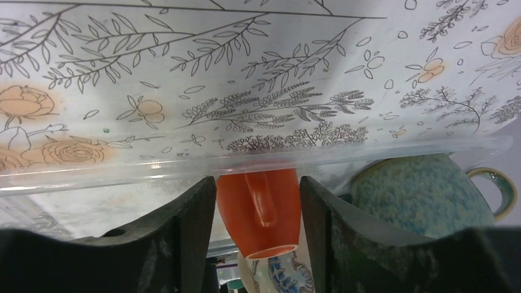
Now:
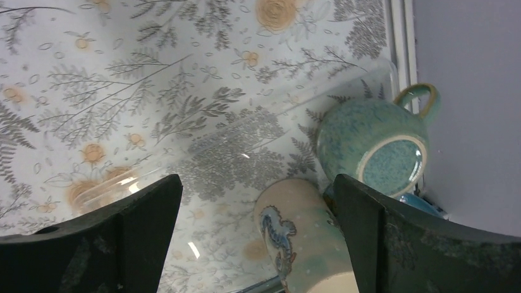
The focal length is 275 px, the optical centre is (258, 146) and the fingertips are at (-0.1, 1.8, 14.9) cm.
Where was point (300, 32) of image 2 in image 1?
[506, 68]
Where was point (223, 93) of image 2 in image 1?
[349, 98]
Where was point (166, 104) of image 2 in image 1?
[256, 78]
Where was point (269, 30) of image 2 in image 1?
[497, 47]
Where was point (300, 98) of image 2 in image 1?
[405, 133]
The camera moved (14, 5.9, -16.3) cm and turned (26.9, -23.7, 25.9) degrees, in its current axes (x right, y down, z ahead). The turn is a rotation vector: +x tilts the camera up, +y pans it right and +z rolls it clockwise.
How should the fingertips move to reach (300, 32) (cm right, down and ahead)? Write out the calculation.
In image 1: (506, 68)
Lens distortion: small
Corrected for the turn = (506, 68) rotated by (-26.9, 23.7, -25.9) degrees = (692, 14)
Parallax in x = 692 - 300 = 392 px
Pixels from centre = 692 - 258 = 434 px
Depth = (focal length * move right - pixels from centre * move ahead) / parallax = (275 * 14 - 434 * (-16.3)) / 392 = (3850 - (-7074.2)) / 392 = 10924.2 / 392 = 27.9 cm
Right of the camera = (x - centre x) * depth / focal length = (300 - 258) * 27.9 / 275 = 4.3 cm
Down from the camera = (y - centre y) * depth / focal length = (32 - 146) * 27.9 / 275 = -11.6 cm
Offset = (right, down, depth) - fingertips = (4.3, -11.6, 27.9) - (-0.1, 1.8, 14.9) = (4.4, -13.4, 13.0) cm
If I closed now, would that point be between the fingertips? no
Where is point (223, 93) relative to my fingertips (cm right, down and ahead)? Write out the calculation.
In image 1: (349, 98)
Lens distortion: small
Corrected for the turn = (349, 98) rotated by (-26.9, 23.7, -25.9) degrees = (492, 156)
Parallax in x = 492 - 223 = 269 px
Pixels from centre = 492 - 258 = 234 px
Depth = (focal length * move right - pixels from centre * move ahead) / parallax = (275 * 14 - 234 * (-16.3)) / 269 = (3850 - (-3814.2)) / 269 = 7664.2 / 269 = 28.5 cm
Right of the camera = (x - centre x) * depth / focal length = (223 - 258) * 28.5 / 275 = -3.6 cm
Down from the camera = (y - centre y) * depth / focal length = (93 - 146) * 28.5 / 275 = -5.5 cm
Offset = (right, down, depth) - fingertips = (-3.6, -5.5, 28.5) - (-0.1, 1.8, 14.9) = (-3.5, -7.3, 13.6) cm
If I closed now, would that point be between the fingertips? no
